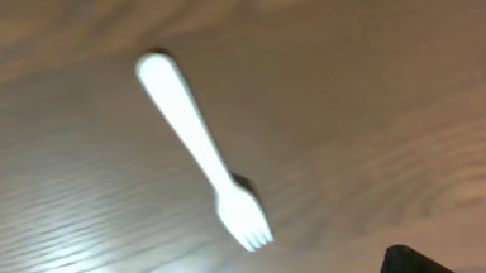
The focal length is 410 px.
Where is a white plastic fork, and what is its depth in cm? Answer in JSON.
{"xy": [160, 77], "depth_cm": 27.8}
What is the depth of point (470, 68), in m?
0.287
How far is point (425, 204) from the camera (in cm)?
30.2
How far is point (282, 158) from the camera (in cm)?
29.3
